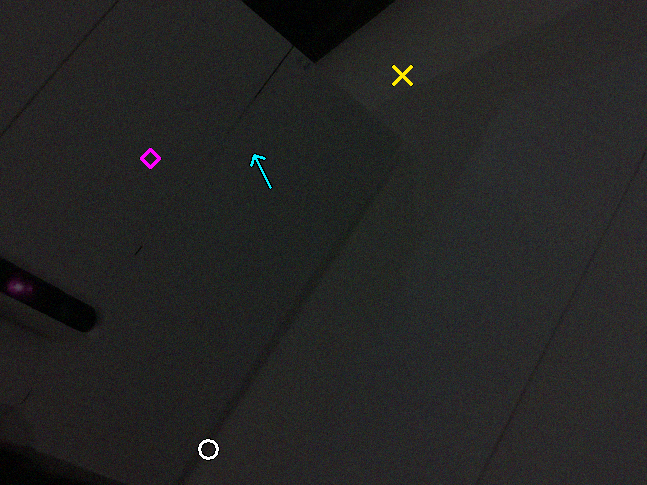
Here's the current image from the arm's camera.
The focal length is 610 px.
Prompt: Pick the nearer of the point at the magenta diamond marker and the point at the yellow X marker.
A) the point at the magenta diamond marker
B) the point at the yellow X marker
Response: A) the point at the magenta diamond marker

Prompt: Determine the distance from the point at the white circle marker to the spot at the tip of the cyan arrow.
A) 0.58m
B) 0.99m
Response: A) 0.58m

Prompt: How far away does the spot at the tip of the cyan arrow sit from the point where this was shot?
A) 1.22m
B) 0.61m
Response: A) 1.22m

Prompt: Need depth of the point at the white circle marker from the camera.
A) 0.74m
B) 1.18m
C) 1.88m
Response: B) 1.18m

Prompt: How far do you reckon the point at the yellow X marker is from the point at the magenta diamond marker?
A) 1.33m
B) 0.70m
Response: B) 0.70m

